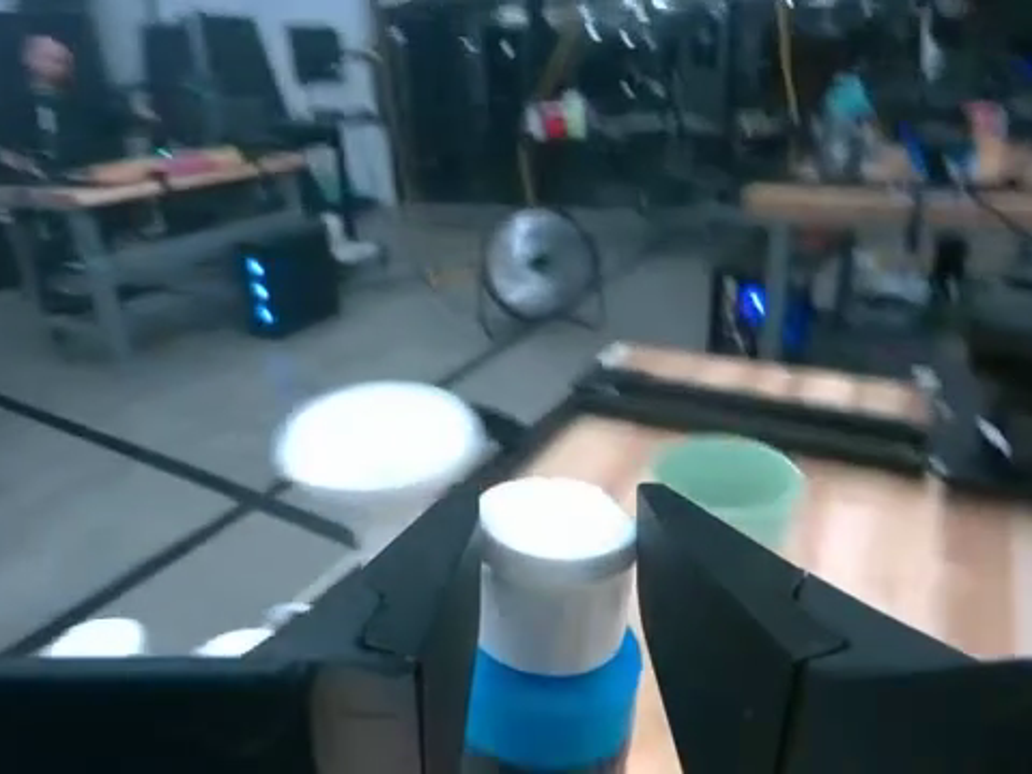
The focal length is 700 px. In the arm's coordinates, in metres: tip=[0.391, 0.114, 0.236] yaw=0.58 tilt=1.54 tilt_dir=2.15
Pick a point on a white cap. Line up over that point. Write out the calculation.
White cap: at (555, 613)
Going straight down, the gripper lands at: (567, 515)
Error right in the image ≈ -0.003 m
Error up in the image ≈ -0.014 m
Image right, in the arm's axes = (cos(yaw), sin(yaw)) = (cos(0.58), sin(0.58)) = (0.836, 0.548)
Image up, in the arm's axes = (-sin(yaw), cos(yaw)) = (-0.548, 0.836)
Move = error right × image right + error up × image up = -0.003 × (0.836, 0.548) + (-0.014) × (-0.548, 0.836) = (0.005, -0.013) m
Target = tip + move = (0.391, 0.114) + (0.005, -0.013) = (0.396, 0.101) m
Distance to move = √(0.005² + (-0.013)²) = 0.014 m
Lined up before moving (within 0.02 m)? 0.014 < 0.02, so yes
